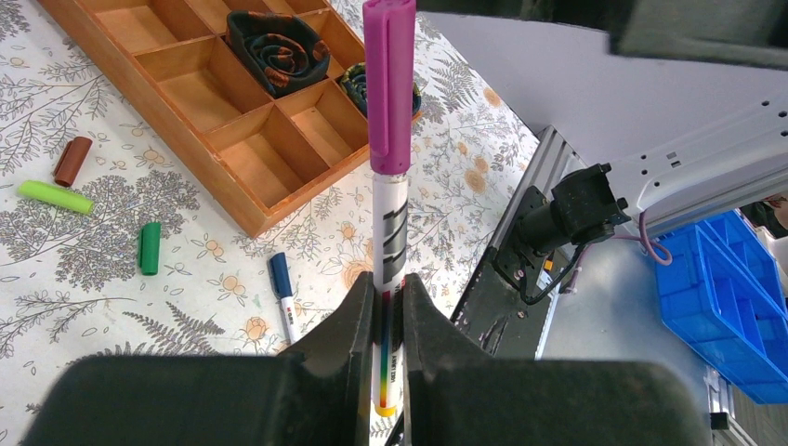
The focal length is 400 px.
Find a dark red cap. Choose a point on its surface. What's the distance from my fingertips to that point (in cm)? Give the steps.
Where the fingertips would meet: at (388, 279), depth ~ 14.9 cm
Dark red cap: at (72, 161), depth ~ 30.3 cm
Ahead = object depth - fingertip depth = 30.3 - 14.9 = 15.4 cm
Right of the fingertips ~ -24.6 cm
Down from the fingertips ~ -7.0 cm
Total distance = sqrt(ahead**2 + right**2 + down**2) = sqrt(15.4**2 + (-24.6)**2 + (-7.0)**2) = 29.9 cm
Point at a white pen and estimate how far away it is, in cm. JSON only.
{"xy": [392, 232], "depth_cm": 11.4}
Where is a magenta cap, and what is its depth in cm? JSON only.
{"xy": [390, 88], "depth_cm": 9.3}
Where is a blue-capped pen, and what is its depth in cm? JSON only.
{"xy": [283, 287], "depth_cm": 35.3}
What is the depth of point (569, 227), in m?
0.504
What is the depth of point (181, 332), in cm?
30.4
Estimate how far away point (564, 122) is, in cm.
78.3
